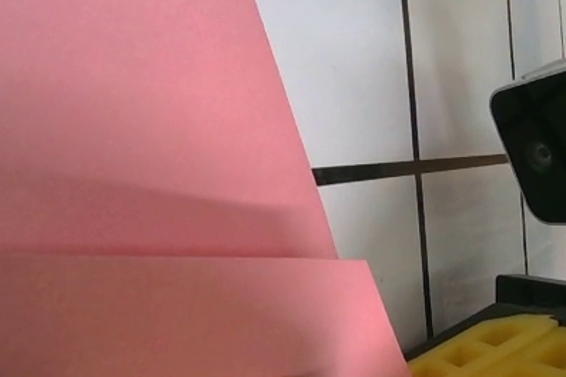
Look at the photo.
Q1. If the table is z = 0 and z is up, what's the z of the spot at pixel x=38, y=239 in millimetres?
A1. 0 millimeters

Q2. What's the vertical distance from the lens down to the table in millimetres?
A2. 73 millimeters

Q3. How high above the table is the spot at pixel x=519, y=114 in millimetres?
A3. 28 millimeters

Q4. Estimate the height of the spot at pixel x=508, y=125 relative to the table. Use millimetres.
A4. 24 millimeters

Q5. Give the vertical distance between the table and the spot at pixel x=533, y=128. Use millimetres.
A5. 32 millimeters

